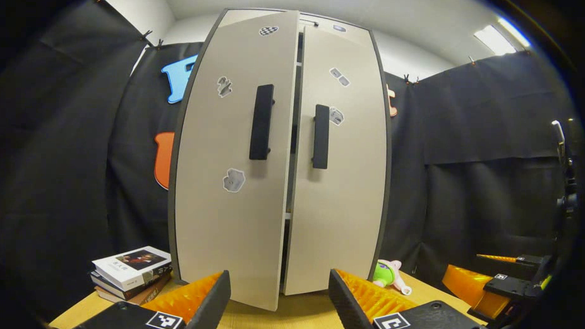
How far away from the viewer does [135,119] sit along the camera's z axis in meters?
0.753

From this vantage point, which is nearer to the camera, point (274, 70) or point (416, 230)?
point (274, 70)

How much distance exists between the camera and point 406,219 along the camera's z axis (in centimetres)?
95.5

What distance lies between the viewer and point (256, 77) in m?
0.355

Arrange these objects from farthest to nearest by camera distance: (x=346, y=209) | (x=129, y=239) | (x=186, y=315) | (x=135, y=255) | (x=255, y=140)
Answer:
(x=129, y=239), (x=135, y=255), (x=346, y=209), (x=255, y=140), (x=186, y=315)

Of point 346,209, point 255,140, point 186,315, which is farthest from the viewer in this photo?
point 346,209

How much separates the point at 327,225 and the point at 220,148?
259 mm

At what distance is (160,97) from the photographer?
32.84 inches

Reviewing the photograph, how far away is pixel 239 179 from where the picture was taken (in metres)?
0.337

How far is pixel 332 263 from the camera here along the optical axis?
0.362 metres

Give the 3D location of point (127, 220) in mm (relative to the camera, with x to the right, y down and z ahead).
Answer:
(-779, 274, 682)

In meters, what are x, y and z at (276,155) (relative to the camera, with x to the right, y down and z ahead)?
(-0.025, -0.016, 0.320)

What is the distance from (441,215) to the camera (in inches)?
34.99

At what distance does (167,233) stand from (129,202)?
0.252 meters

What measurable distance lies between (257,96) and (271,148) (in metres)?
0.115

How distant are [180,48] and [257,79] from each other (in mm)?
1038

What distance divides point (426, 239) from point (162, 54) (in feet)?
6.618

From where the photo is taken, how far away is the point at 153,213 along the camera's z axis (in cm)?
73.2

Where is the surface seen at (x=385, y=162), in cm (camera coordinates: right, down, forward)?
(22.3, -1.0, 45.1)

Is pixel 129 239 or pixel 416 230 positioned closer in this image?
pixel 129 239

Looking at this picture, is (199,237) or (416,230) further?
(416,230)

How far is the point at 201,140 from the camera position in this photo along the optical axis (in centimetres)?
37.5

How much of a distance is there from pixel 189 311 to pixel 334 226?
0.335 meters
